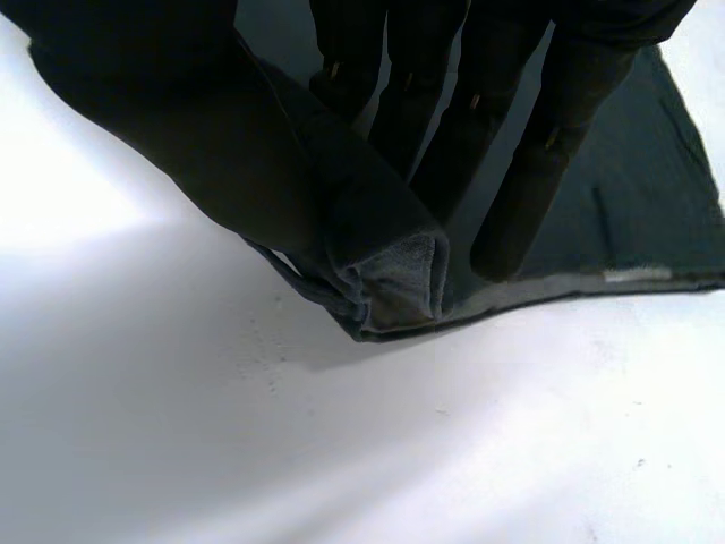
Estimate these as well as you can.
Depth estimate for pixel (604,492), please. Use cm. 23.9
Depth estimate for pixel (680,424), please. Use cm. 27.8
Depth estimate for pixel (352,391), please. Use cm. 21.5
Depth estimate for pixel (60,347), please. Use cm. 18.9
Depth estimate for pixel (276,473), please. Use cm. 19.7
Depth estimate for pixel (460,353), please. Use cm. 23.7
